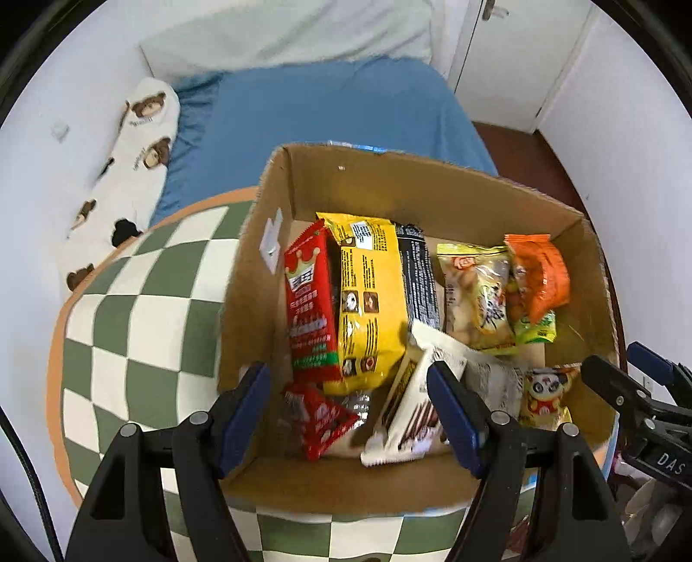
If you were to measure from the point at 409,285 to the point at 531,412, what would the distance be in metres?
0.189

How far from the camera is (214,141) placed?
0.777 metres

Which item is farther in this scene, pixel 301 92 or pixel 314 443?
pixel 301 92

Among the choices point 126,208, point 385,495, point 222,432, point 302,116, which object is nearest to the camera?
point 222,432

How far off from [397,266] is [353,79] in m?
1.096

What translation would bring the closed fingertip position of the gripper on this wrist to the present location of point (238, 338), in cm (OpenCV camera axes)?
(-6.9, -0.4, 2.8)

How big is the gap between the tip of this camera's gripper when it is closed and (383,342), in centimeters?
8.2

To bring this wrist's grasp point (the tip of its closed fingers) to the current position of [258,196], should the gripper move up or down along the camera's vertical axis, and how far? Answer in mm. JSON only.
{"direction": "up", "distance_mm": 100}

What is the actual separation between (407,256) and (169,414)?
0.929 feet

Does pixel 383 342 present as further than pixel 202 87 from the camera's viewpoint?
No

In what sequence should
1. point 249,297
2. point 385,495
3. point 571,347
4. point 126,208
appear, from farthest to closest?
1. point 126,208
2. point 571,347
3. point 249,297
4. point 385,495

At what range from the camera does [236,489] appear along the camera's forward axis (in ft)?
0.388

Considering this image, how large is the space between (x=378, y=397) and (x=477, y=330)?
0.112 meters

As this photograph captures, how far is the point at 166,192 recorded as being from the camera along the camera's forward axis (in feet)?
2.349

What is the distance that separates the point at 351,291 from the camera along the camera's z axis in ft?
0.682

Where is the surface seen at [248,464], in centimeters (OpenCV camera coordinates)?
(-7.5, 13.3, 16.2)

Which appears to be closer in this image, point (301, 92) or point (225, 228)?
point (225, 228)

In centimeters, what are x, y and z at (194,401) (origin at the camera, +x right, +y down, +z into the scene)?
(-14.4, 10.6, 20.9)

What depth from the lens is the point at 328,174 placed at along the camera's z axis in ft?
0.694

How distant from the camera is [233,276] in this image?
5.90 inches

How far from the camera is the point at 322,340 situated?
0.658 feet

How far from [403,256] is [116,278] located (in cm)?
36.6

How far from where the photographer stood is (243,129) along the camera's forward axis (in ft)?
2.591

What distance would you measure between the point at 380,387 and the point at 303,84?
3.852 feet

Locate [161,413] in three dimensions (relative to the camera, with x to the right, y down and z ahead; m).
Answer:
(-0.190, 0.126, 0.204)

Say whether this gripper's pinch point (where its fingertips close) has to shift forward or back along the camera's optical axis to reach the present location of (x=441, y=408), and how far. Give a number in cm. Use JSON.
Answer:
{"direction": "back", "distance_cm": 3.8}

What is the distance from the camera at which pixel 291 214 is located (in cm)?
25.9
